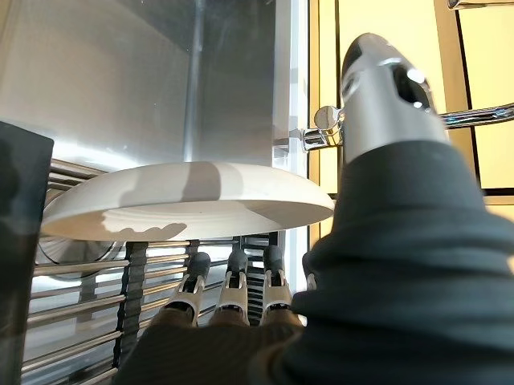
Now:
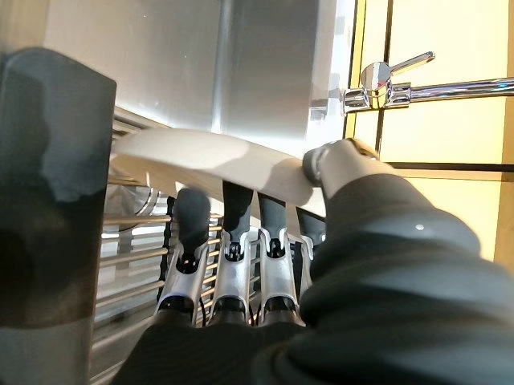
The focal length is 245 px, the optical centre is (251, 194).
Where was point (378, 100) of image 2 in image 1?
[333, 138]
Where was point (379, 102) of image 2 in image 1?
[334, 139]
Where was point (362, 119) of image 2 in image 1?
[325, 155]
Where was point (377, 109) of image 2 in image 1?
[334, 146]
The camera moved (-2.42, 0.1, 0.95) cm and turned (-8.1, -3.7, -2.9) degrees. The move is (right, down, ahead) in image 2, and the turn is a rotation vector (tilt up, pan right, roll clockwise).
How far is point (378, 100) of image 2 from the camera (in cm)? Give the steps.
Same point in image 1: (333, 138)
Lens distortion: small
With the camera's turn undone = (333, 138) rotated by (8.1, 3.7, 2.9) degrees = (359, 103)
Shift in x = 359 - 378 = -19 px
Pixels from centre = 359 - 251 = 108 px
Depth = (focal length * move right - pixels from centre * move ahead) / shift = (245 * (-2.42) - 108 * 0.95) / (-19) = (-592.9 - 102.6) / (-19) = -695.5 / (-19) = 36.6 cm
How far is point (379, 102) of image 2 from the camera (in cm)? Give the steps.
Same point in image 1: (334, 139)
Lens distortion: small
With the camera's turn undone = (334, 139) rotated by (8.1, 3.7, 2.9) degrees = (360, 104)
Shift in x = 360 - 379 = -19 px
Pixels from centre = 360 - 251 = 109 px
Depth = (focal length * move right - pixels from centre * move ahead) / shift = (245 * (-2.42) - 109 * 0.95) / (-19) = (-592.9 - 103.55) / (-19) = -696.45 / (-19) = 36.7 cm
